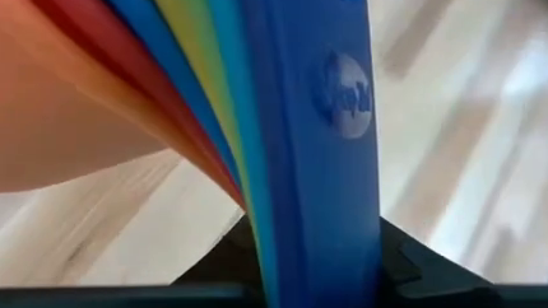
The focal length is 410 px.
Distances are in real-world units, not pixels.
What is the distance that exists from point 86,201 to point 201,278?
164 millimetres

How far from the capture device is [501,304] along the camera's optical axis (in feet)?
0.119

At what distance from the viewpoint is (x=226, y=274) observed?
0.063 m

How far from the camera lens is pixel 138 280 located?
212mm

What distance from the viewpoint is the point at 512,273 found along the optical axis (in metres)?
0.340

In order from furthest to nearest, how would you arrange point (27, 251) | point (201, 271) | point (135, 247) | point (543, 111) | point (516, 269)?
point (543, 111) → point (516, 269) → point (135, 247) → point (27, 251) → point (201, 271)

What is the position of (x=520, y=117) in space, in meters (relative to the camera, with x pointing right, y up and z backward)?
(0.219, 0.033, -0.368)

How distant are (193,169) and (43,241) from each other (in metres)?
0.080

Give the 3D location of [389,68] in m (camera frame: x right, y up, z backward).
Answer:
(0.087, 0.065, -0.310)

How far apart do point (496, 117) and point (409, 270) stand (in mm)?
341

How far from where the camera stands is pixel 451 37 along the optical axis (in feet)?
1.130

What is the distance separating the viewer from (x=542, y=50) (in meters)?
0.393

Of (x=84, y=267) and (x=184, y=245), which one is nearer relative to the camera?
(x=84, y=267)

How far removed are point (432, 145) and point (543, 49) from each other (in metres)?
0.180

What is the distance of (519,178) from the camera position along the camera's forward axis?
35.7 centimetres

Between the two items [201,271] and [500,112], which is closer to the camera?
[201,271]

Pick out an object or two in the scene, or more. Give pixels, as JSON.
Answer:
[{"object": "nested bowls", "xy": [18, 65]}, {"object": "stacked flat handles", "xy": [314, 199]}]

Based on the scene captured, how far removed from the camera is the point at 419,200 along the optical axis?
0.310 meters
